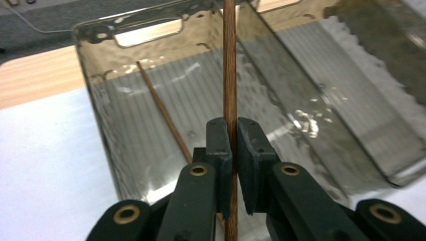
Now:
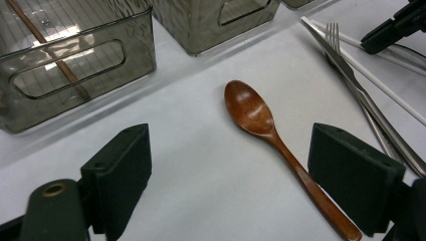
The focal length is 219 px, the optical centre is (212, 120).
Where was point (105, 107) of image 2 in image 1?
out of view
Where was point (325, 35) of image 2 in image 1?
out of view
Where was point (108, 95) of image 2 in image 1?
out of view
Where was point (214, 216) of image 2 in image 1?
out of view
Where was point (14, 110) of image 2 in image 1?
out of view
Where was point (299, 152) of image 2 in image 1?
out of view
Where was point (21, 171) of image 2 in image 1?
out of view
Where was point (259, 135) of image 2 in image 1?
out of view
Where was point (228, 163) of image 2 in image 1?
out of view
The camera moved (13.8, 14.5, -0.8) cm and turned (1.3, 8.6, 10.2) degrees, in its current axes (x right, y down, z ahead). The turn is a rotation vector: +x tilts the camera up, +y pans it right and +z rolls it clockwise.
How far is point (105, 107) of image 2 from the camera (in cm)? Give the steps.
Same point in image 1: out of view, so can't triangulate
Estimated depth ≈ 21.7 cm
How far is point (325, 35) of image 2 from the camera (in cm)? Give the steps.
Same point in image 1: out of view, so can't triangulate
Estimated depth ≈ 31.6 cm
